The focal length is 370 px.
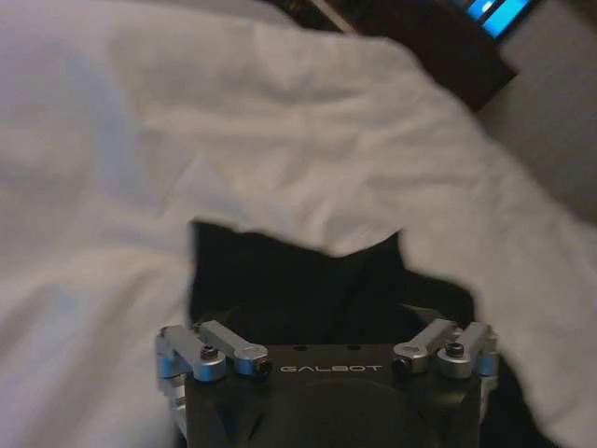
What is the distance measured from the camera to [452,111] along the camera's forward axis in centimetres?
113.2

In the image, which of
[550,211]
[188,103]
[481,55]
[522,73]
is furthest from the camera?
[522,73]

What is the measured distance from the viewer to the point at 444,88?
262.7cm

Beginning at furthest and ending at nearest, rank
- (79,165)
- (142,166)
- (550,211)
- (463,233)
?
(550,211), (463,233), (142,166), (79,165)

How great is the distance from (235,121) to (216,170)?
7.7 centimetres

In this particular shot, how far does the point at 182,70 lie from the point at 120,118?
90 millimetres

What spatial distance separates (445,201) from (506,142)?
2.955 meters

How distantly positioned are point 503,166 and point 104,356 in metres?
1.195

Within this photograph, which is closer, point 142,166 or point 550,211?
point 142,166

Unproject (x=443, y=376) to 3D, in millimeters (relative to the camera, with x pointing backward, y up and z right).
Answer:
(-122, -49, 47)

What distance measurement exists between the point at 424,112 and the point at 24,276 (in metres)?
0.901

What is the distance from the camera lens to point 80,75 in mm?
228

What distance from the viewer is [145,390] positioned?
17.5cm

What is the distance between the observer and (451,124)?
985 mm

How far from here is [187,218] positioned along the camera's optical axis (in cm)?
25.3

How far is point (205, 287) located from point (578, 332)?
59.6 cm

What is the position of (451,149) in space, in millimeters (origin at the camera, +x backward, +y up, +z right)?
(-797, 172, 326)

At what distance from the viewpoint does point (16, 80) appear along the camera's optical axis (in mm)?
202

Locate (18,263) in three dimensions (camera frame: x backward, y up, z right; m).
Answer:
(-0.176, -0.017, -0.136)

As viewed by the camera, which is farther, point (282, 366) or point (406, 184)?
point (406, 184)

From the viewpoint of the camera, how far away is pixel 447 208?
54.7 centimetres

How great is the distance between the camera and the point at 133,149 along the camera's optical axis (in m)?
0.243

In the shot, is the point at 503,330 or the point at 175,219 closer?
the point at 175,219
